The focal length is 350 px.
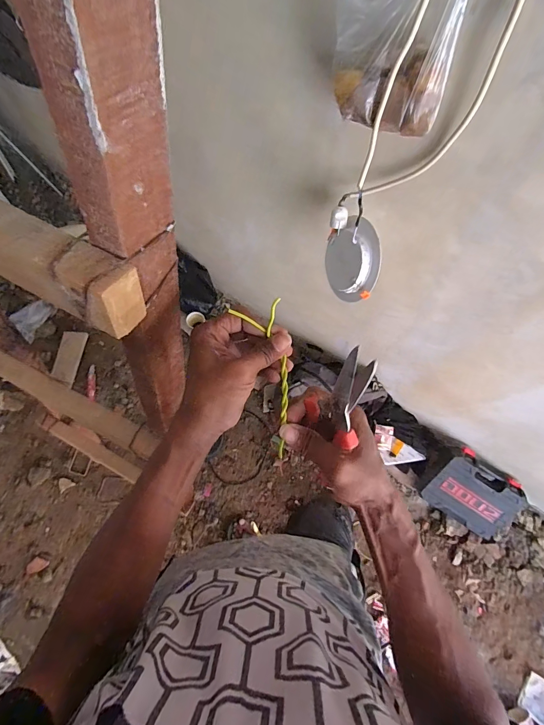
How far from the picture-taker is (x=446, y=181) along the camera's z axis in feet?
1.896

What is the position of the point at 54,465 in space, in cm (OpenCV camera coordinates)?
(-81.0, 38.5, 131.2)

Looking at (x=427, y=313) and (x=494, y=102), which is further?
(x=427, y=313)

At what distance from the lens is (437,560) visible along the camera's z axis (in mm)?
1262

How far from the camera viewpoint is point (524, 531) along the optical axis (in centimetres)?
127.2

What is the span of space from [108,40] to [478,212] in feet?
1.992

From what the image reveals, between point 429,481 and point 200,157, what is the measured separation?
1268 mm

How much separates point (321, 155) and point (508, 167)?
0.328m

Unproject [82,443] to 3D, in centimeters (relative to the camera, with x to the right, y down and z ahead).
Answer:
(-55.8, 23.8, 103.8)

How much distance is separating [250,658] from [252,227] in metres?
1.019

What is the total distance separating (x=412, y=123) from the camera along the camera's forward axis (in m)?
0.500

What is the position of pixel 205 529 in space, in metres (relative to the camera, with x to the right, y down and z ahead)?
(-0.240, 0.604, 1.270)

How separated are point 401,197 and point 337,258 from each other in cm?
17.5

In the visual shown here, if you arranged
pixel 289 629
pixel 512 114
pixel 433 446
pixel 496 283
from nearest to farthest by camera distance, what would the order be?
pixel 289 629 → pixel 512 114 → pixel 496 283 → pixel 433 446

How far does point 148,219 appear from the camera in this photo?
0.831 feet

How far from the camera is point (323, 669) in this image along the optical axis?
0.863ft

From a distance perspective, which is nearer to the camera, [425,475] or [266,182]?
[266,182]

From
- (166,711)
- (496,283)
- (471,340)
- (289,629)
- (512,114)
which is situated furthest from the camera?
(471,340)

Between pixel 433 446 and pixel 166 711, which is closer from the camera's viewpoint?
pixel 166 711

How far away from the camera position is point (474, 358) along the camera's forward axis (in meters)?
0.846

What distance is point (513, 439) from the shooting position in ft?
3.341

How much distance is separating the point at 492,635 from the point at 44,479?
1.655 m

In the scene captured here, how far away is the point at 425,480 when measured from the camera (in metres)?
1.240
